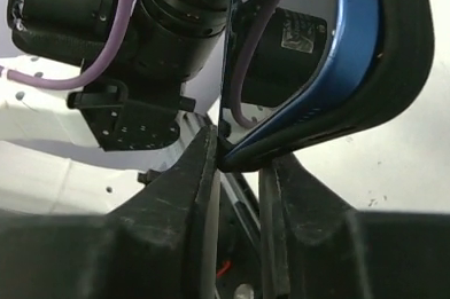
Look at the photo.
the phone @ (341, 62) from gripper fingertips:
73mm
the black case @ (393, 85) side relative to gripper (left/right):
right
